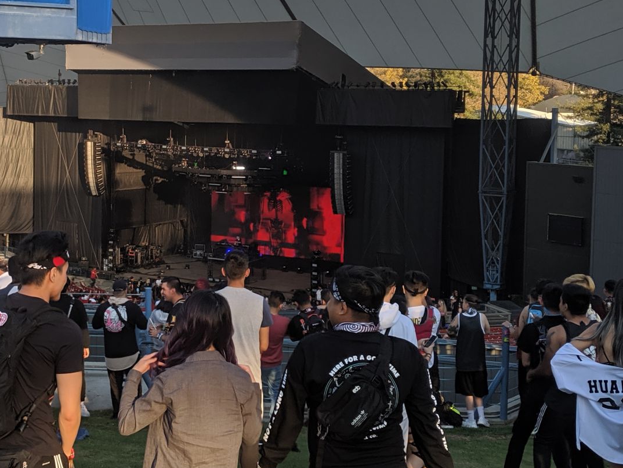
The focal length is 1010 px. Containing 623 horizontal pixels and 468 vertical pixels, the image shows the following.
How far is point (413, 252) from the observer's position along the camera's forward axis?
75.5 feet

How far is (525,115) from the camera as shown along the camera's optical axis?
31086 mm

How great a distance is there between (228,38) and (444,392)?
14869 millimetres

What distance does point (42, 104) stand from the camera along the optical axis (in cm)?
2560

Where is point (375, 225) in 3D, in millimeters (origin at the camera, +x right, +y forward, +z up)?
(1418, 23328, 211)

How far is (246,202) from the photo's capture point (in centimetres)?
2715

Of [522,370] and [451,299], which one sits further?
[451,299]

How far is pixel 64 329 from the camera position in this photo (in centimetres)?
283

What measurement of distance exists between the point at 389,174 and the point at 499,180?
2510mm

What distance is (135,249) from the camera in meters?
26.1

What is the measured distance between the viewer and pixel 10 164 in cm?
2803

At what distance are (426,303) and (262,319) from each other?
2.53 metres

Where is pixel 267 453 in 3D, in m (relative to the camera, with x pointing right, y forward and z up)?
(-0.13, 3.02, -0.63)

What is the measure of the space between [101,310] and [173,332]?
14.2 ft

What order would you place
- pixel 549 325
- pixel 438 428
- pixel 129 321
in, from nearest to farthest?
1. pixel 438 428
2. pixel 549 325
3. pixel 129 321

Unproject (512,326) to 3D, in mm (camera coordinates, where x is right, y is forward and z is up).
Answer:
(2100, 11231, -953)

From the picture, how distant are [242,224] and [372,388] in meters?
24.4

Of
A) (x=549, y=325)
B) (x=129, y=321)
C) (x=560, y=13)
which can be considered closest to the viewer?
(x=549, y=325)

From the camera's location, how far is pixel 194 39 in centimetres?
2344

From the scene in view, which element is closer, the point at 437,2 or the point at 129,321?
the point at 129,321

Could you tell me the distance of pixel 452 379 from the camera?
1042cm

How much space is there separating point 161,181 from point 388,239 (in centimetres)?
750

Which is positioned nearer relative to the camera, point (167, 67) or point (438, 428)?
point (438, 428)
